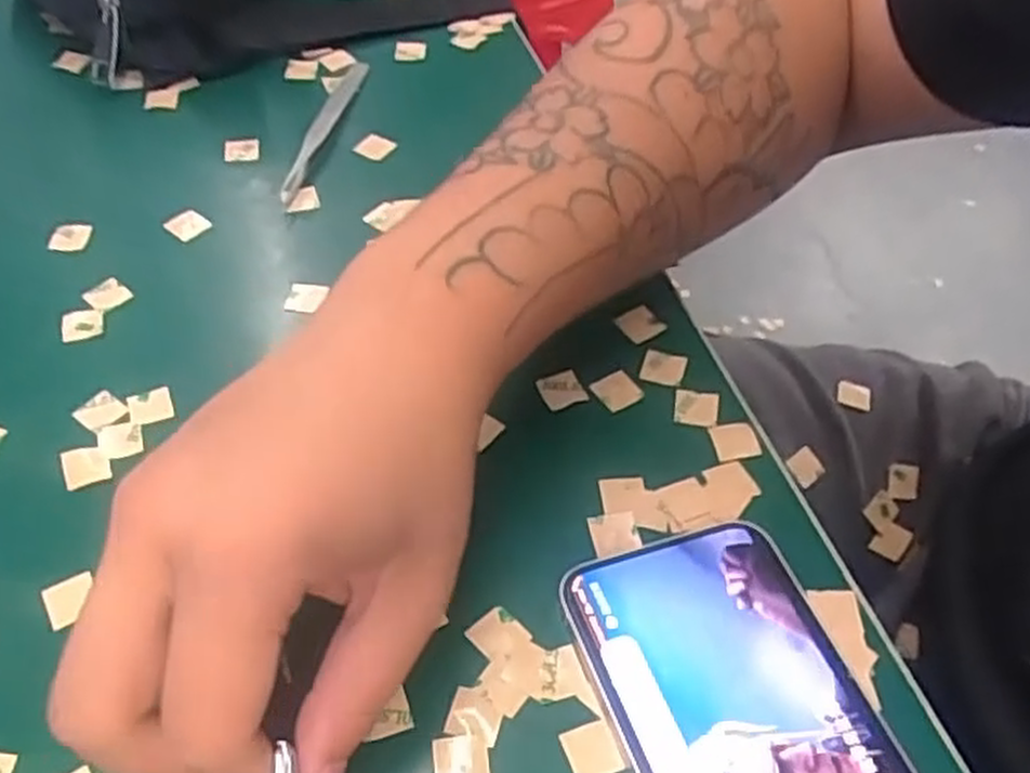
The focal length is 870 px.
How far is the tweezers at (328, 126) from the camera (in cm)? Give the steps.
Edge pixels: (361, 62), (280, 200)
Actual size parallel to the image plane ≈ 7.4 cm
Size in pixels = √((361 − 280)² + (200 − 62)²) = 160 px
Distance from the camera = focal length × actual size / size in pixels = 870 × 7.4 / 160 = 40.2 cm
